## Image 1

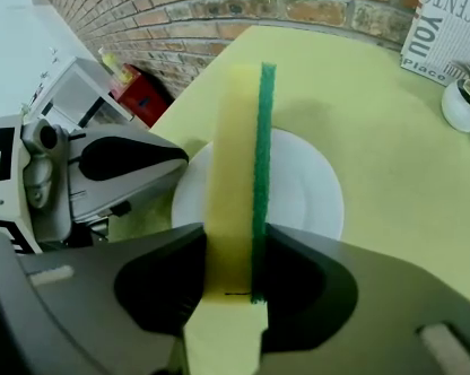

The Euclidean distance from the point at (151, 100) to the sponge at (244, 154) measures 1016 mm.
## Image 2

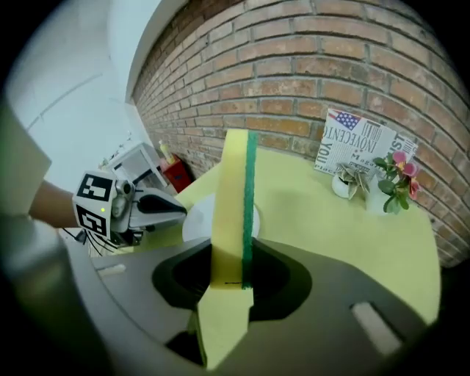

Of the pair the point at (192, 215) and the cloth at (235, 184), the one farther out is the point at (192, 215).
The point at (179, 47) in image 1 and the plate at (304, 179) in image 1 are 601 mm apart.
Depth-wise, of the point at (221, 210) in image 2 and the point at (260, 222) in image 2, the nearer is the point at (221, 210) in image 2.
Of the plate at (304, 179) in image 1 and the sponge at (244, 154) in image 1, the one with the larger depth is the plate.
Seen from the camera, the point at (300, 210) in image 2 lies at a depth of 209 mm.
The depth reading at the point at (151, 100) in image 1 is 851 mm.
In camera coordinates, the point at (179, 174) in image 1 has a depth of 157 mm.
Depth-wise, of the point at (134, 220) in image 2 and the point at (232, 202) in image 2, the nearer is the point at (232, 202) in image 2.
